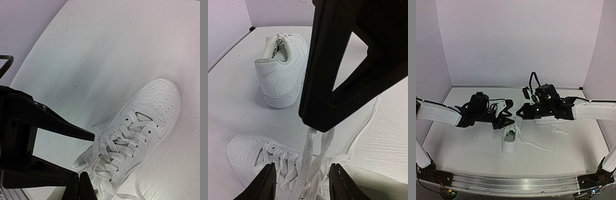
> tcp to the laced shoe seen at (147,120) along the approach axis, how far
roughly 9.2 centimetres
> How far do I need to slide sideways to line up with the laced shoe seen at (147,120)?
right by 8.9 centimetres
